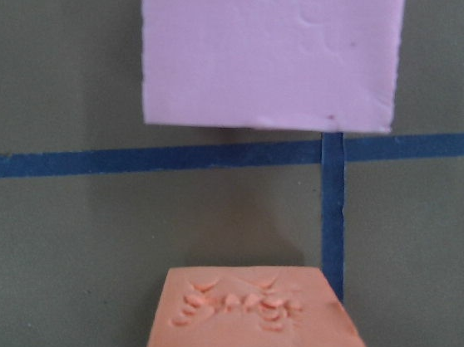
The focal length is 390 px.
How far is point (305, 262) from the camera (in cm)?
16.6
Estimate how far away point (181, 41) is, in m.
0.092
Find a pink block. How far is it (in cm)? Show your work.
Location: (272, 41)
Edges: (143, 46), (398, 46)
Size in pixels = 398 - 143 = 255 px
Real size ~ 6.1 cm
Depth = focal length * real size / size in pixels = 390 * 6.1 / 255 = 9.3 cm
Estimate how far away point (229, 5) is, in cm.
9.1
